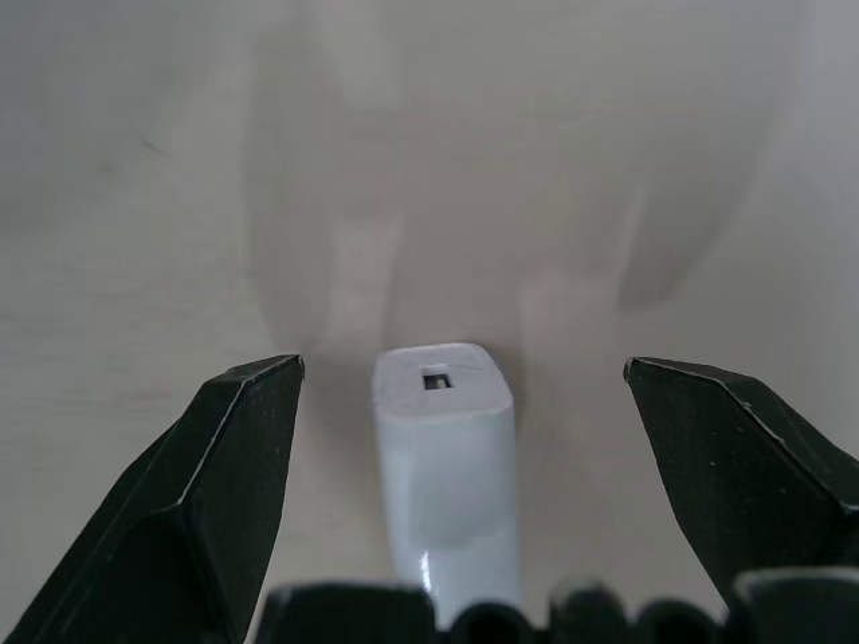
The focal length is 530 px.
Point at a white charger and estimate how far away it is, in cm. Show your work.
Position in the image: (446, 468)
Opposite edges: (383, 490), (514, 478)
Apparent size = √((514 − 383)² + (490 − 478)²) = 132 px
Physical size ≈ 2.2 cm
Distance from the camera = focal length × physical size / apparent size = 530 × 2.2 / 132 = 8.8 cm
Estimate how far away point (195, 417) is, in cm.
6.9
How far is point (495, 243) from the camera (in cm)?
11.1
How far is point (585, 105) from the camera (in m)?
0.11
